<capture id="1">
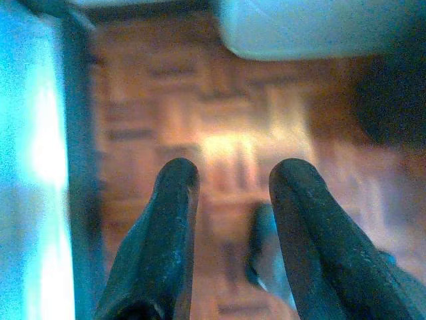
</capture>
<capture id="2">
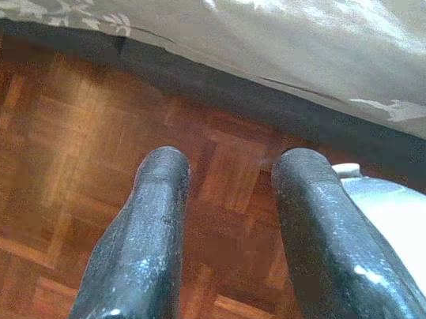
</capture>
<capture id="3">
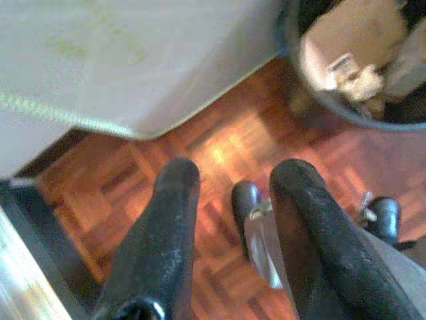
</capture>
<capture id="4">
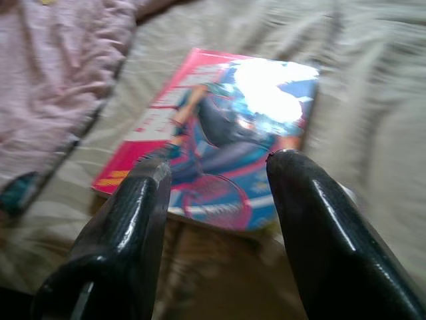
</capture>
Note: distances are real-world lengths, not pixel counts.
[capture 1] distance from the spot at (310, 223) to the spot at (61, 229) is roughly 525 millimetres
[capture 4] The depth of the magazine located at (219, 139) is 186 millimetres.
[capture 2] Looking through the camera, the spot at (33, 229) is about 710 millimetres away.
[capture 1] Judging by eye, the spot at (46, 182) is 479 millimetres from the camera.
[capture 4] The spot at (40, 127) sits 202 millimetres from the camera.
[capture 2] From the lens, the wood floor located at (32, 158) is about 701 millimetres away.
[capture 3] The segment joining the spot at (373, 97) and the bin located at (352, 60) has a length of 81 millimetres.
